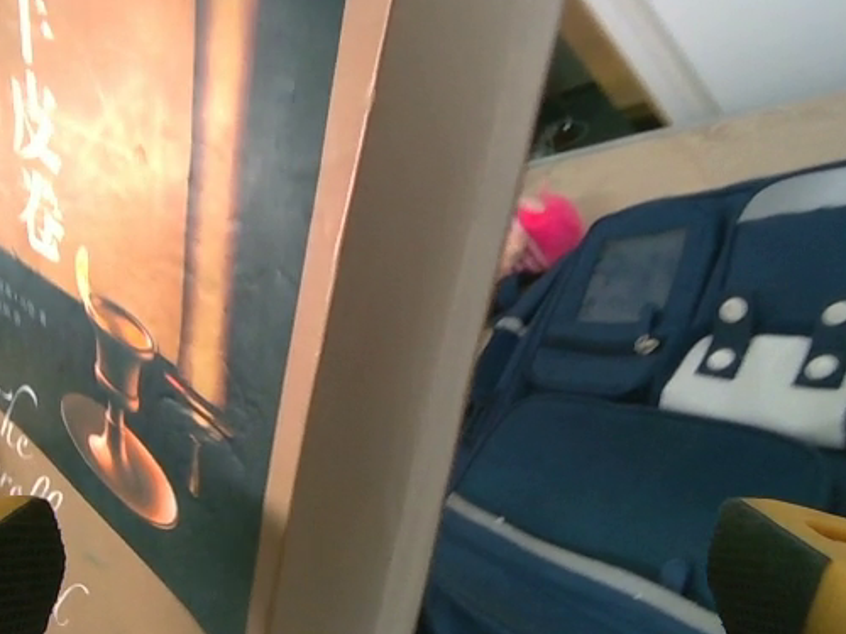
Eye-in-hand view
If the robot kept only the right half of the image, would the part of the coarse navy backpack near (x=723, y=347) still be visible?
yes

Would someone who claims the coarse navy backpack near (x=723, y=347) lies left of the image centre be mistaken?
yes

